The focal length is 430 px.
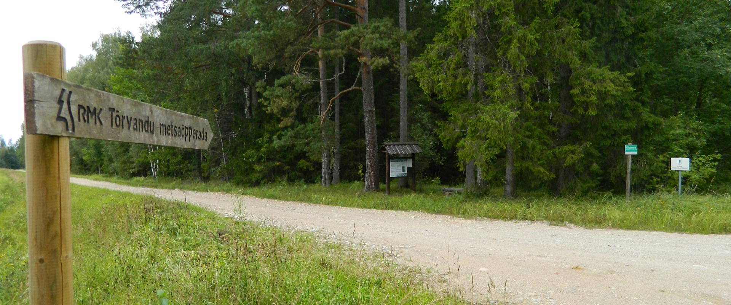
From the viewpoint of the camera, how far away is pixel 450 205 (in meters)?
12.3

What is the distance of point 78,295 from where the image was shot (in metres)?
4.28

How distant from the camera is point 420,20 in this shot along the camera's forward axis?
2200 cm

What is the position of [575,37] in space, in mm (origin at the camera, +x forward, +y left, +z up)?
(12445, -6040, 3308)

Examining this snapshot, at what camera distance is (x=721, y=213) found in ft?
31.3

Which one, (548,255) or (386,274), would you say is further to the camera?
(548,255)

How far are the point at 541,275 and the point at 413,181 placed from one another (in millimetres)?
11607

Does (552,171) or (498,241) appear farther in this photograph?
(552,171)

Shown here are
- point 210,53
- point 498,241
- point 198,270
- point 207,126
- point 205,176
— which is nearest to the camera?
point 207,126

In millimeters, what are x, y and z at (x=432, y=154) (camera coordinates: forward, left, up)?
(22703, -3533, -110)

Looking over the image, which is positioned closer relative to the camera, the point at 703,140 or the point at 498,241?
the point at 498,241

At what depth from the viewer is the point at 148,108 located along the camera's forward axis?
2.81m

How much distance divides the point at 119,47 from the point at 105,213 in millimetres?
36482

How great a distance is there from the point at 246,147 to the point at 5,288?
759 inches

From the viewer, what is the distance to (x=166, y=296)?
12.4 ft

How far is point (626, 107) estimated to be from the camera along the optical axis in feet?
46.3

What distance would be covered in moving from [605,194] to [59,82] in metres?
14.3

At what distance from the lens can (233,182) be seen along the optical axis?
2306 cm

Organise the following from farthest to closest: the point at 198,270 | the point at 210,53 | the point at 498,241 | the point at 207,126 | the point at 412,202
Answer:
1. the point at 210,53
2. the point at 412,202
3. the point at 498,241
4. the point at 198,270
5. the point at 207,126

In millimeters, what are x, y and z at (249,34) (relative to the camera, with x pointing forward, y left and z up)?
(16781, 4490, 4564)

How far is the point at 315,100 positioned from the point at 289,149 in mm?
3699

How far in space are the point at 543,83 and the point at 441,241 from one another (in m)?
9.64

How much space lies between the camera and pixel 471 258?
6445mm
